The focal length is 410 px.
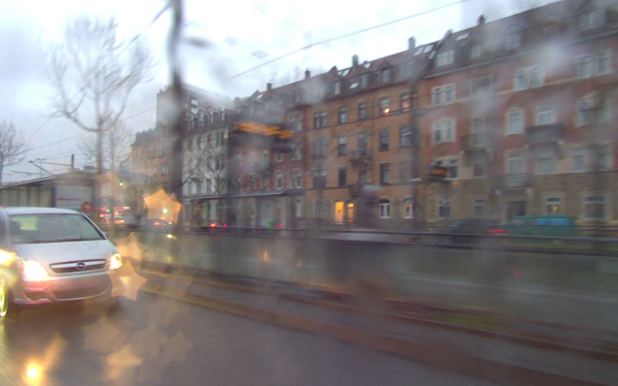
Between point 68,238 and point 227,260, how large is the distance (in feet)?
8.99

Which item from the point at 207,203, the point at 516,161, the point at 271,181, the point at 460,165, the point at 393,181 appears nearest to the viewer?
the point at 516,161

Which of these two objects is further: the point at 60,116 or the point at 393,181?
the point at 393,181

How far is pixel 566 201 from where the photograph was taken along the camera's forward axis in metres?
31.6

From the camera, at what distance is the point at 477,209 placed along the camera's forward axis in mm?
36481

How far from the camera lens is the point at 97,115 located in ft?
42.0

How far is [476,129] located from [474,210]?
7033mm

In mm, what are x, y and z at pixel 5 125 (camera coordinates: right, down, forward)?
(-16481, -3566, 21830)

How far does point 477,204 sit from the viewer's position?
118ft

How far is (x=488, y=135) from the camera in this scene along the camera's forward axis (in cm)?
3565

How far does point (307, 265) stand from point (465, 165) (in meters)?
31.3

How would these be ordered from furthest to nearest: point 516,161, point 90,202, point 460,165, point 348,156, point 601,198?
point 348,156, point 460,165, point 516,161, point 90,202, point 601,198

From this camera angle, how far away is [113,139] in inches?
1457

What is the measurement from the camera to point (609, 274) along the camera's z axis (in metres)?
3.63

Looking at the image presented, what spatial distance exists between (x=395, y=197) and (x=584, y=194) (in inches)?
623

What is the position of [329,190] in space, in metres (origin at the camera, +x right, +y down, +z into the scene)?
(2.35, -0.23, 46.90)

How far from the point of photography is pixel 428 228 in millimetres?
17846

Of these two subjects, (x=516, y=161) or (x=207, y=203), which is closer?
(x=516, y=161)

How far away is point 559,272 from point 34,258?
7.14m

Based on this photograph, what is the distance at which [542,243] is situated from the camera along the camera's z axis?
15006 millimetres

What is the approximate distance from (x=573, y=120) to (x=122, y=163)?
125 feet

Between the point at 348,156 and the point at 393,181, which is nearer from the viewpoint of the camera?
the point at 393,181

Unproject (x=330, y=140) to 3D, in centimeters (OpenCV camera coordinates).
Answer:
(106, -247, 1990)
